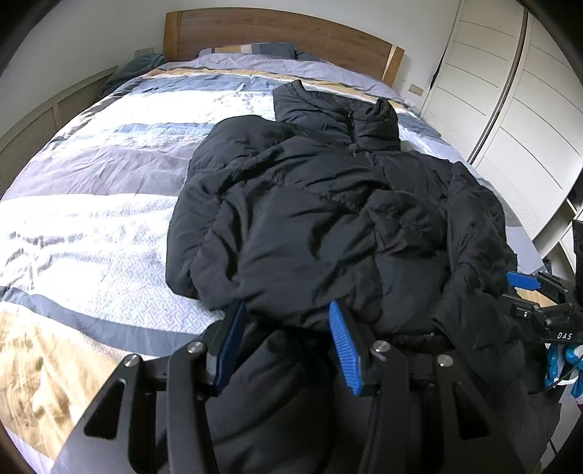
How much more depth does the surface at x=242, y=205 have than the surface at x=254, y=262? Use a full sentence.
Compared with the surface at x=254, y=262, the surface at x=242, y=205 is farther from the lens by 2.5 cm.
Which has the lower depth value, the surface at x=148, y=154 or the surface at x=328, y=310? Use a full sentence.
When the surface at x=148, y=154 and the surface at x=328, y=310 are compared by distance to the camera, the closer is the surface at x=328, y=310.
How far does the surface at x=447, y=146 lie from the point of view of this shot? Use a full sentence.
From the viewpoint of this photo, the surface at x=447, y=146 is 81.4 cm away.
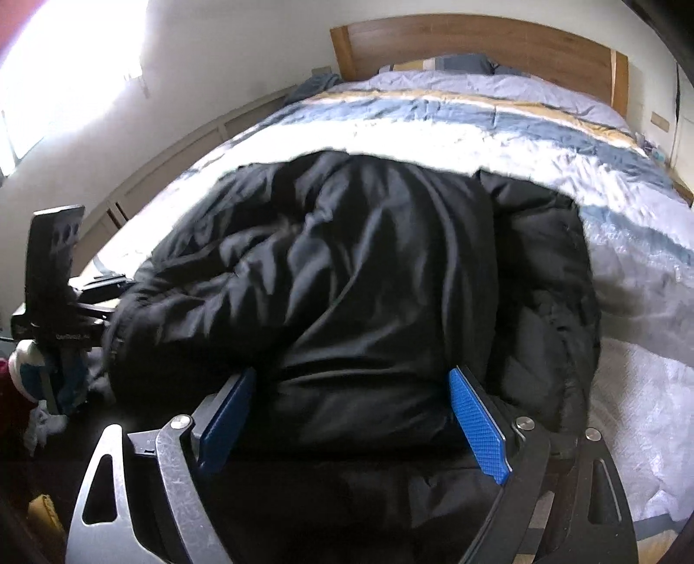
Which has the lower depth value, the surface at x=222, y=401 or the surface at x=502, y=142? Use a full sentence.
When the surface at x=222, y=401 and the surface at x=502, y=142 are compared by distance to the camera, the closer is the surface at x=222, y=401.
How far does the surface at x=351, y=71 lie from the point of view of this shot? Use a full sentence.
From the viewpoint of this photo, the surface at x=351, y=71 is 123.8 cm away.
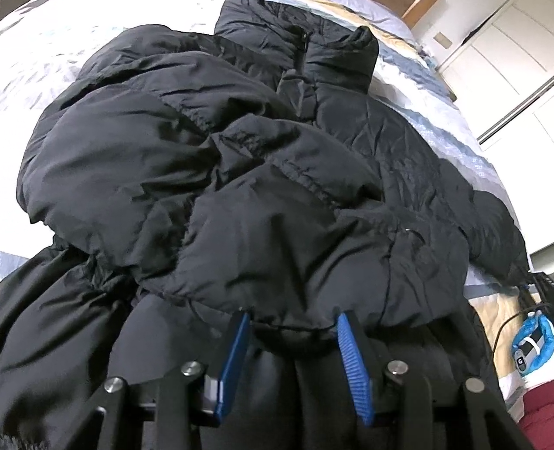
Which has the lower depth value, the surface at x=170, y=426 or the surface at x=267, y=327? Use a full sentence.
When the surface at x=170, y=426 and the surface at x=267, y=327 are compared by distance to the camera, the closer is the surface at x=170, y=426.
How far does the surface at x=363, y=222 lie from the point of view of this shot? Use a full sentence.
From the viewpoint of this photo, the surface at x=363, y=222 is 17.1 cm away.
